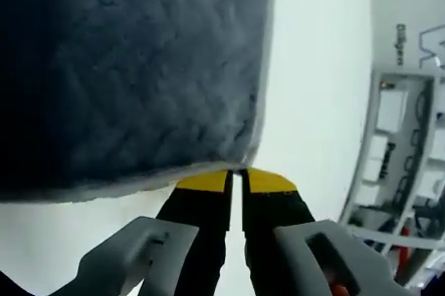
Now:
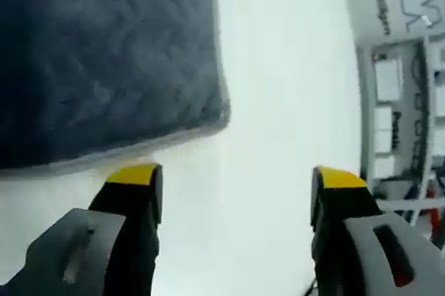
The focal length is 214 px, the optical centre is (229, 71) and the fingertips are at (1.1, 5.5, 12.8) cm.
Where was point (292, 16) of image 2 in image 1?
[328, 35]
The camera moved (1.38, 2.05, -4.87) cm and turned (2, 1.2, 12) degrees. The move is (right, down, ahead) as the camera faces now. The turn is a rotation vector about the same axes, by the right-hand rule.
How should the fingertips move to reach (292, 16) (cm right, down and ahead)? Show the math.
Same point in image 1: (328, 35)
Lens distortion: too large to triangulate
Estimated depth ≈ 29.8 cm
Right of the camera ≈ 9.3 cm
Down from the camera ≈ -8.2 cm
Offset = (right, down, depth) - fingertips = (9.3, -8.2, 29.8) - (1.1, 5.5, 12.8) = (8.2, -13.7, 17.0) cm
Would the fingertips close on that exact spot? no
